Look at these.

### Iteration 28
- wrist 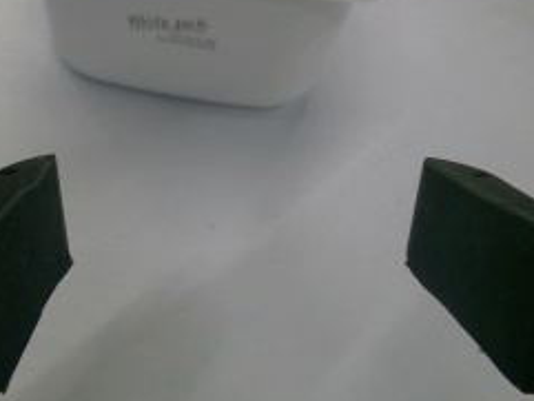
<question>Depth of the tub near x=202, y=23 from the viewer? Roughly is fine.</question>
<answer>~149 mm.</answer>

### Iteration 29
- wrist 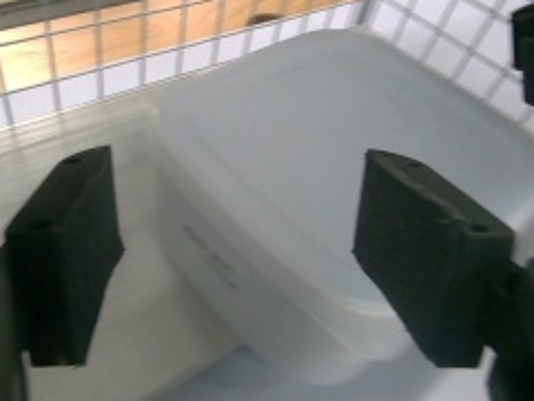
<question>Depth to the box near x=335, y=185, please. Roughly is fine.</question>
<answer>~157 mm.</answer>
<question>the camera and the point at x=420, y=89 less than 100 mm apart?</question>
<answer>Nope.</answer>
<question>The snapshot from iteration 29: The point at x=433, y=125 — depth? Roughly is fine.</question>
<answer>~192 mm.</answer>
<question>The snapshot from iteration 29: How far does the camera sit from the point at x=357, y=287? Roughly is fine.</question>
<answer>~129 mm.</answer>
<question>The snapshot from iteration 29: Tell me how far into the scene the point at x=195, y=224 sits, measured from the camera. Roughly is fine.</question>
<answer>~158 mm.</answer>
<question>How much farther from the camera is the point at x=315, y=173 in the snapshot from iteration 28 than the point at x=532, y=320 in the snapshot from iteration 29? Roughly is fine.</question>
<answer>109 mm.</answer>
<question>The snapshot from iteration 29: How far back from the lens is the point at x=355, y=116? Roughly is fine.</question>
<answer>~184 mm.</answer>
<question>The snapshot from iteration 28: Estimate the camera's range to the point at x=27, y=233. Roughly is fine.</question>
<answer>~83 mm.</answer>
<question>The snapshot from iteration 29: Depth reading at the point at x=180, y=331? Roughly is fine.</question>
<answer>~178 mm.</answer>
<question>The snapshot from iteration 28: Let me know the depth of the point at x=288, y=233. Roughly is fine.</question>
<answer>~161 mm.</answer>
